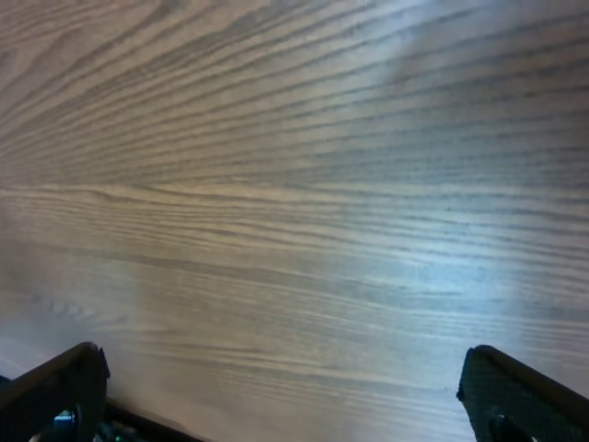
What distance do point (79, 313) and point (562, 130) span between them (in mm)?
524

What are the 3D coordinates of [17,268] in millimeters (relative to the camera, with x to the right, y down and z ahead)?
(-361, 62, 505)

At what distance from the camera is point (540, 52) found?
17.0cm

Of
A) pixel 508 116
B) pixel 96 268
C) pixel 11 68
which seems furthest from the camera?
pixel 96 268

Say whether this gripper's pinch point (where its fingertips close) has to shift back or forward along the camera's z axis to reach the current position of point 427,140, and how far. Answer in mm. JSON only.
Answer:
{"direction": "forward", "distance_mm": 113}

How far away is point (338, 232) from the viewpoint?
0.261 meters

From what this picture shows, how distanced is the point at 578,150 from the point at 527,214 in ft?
0.125

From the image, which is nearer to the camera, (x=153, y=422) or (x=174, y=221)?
(x=174, y=221)

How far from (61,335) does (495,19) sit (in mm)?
615

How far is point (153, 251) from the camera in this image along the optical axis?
35.7cm

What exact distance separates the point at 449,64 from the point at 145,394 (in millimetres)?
529

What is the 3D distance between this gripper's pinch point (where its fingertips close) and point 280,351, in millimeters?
268

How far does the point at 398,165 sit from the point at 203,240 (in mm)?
171

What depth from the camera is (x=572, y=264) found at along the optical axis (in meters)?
0.208

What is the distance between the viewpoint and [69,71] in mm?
293

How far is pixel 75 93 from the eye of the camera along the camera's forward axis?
11.88 inches

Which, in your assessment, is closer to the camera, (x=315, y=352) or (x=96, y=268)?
(x=315, y=352)

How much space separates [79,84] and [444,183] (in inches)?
10.64

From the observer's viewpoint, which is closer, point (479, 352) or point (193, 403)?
point (479, 352)

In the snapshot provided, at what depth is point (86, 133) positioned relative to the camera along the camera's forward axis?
31.8 centimetres

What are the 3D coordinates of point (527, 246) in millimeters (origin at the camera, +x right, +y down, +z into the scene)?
(123, 13, 213)

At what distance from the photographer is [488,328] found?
0.248 meters

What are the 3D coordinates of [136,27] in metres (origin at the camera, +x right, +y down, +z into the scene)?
(-0.101, -0.123, 0.249)

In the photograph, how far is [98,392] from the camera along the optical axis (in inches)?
3.61

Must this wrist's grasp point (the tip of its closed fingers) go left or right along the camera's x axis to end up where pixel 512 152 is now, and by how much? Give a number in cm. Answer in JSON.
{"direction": "right", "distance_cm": 10.8}

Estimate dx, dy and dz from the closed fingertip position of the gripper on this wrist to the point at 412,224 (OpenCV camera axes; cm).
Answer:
(7.2, -3.3, 14.0)

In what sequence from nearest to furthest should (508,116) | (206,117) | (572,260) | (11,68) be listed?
1. (508,116)
2. (572,260)
3. (206,117)
4. (11,68)
